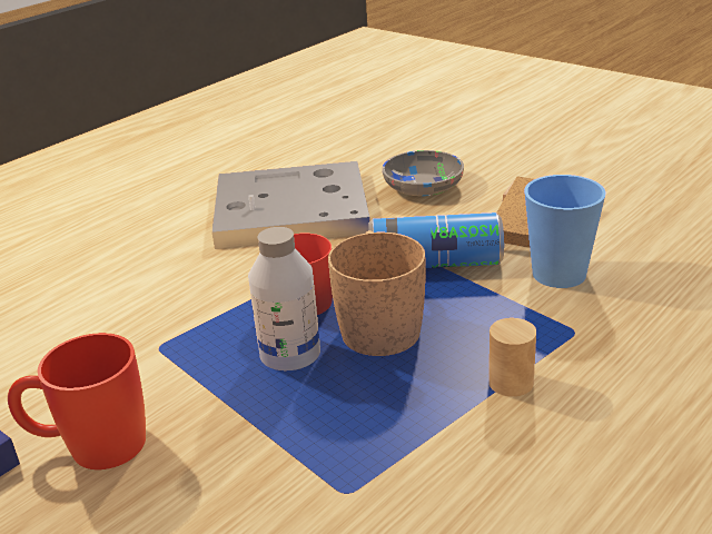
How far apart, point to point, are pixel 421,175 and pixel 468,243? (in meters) ~0.235 m
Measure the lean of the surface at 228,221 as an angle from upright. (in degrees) ~90°
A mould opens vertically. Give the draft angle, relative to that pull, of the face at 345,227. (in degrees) ~0°
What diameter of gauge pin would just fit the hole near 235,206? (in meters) ~0.022 m
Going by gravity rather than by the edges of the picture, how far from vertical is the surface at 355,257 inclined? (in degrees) ~2°
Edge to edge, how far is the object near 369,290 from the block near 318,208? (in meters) ~0.110 m
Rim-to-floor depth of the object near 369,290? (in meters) ~0.077 m
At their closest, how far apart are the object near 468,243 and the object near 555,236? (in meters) ~0.024 m
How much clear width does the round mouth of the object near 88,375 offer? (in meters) ~0.066 m
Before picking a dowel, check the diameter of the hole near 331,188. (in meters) ~0.022 m
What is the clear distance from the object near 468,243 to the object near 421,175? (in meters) ~0.106 m
